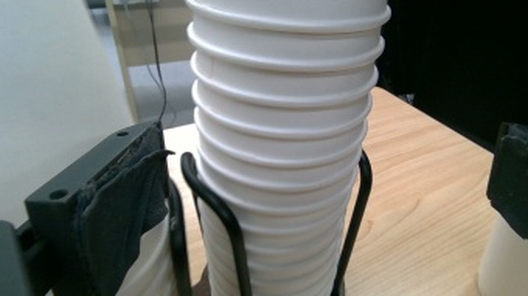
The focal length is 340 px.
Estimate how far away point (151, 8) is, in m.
1.369
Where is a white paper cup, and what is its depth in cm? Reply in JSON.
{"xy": [292, 86], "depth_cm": 12.4}
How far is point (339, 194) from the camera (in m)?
0.164
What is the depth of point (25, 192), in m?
0.081
